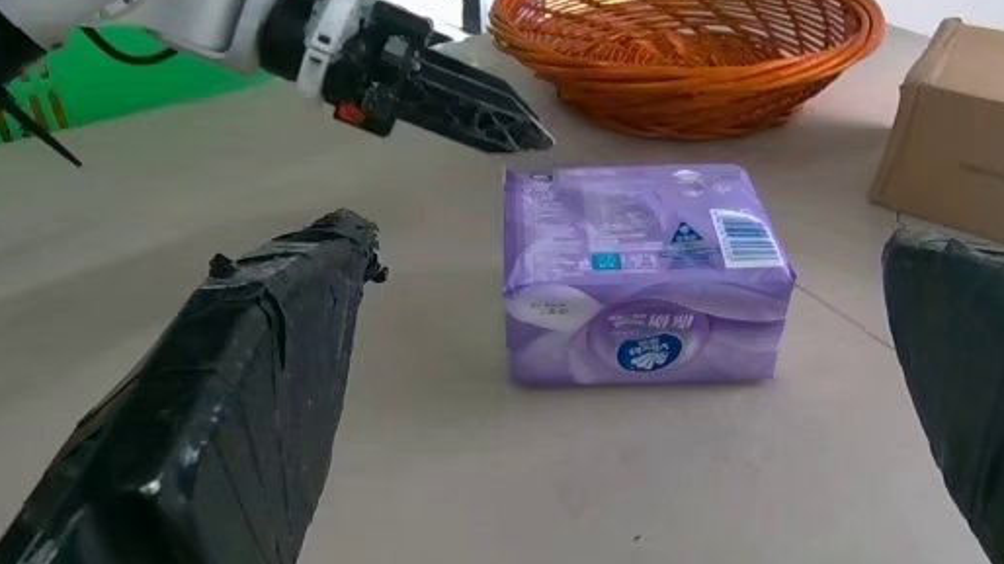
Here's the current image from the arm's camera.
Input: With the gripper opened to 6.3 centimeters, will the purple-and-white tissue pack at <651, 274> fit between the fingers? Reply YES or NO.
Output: NO.
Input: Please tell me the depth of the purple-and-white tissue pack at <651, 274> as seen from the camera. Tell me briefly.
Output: That's 30.8 centimeters.
